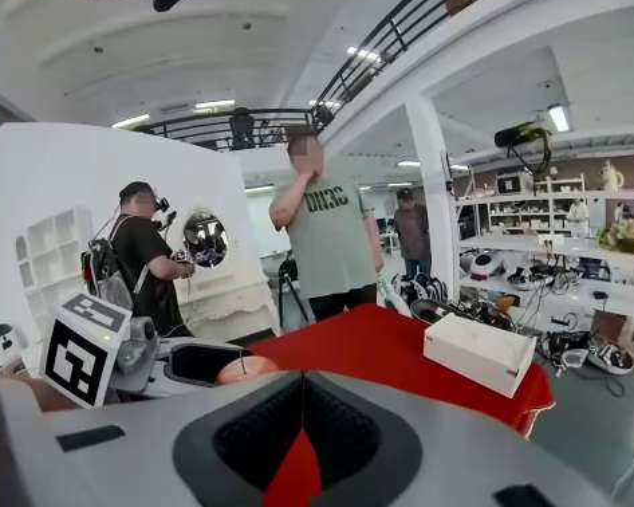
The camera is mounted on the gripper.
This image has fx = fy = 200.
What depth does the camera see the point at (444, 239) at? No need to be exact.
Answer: 7 feet
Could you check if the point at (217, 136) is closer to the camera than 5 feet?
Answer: no
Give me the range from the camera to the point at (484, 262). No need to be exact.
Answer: 6 feet
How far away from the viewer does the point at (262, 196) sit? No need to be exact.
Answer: 16 feet
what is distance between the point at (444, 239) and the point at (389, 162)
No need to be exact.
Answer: 13 feet
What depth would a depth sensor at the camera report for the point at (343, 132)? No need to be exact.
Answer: 10 feet
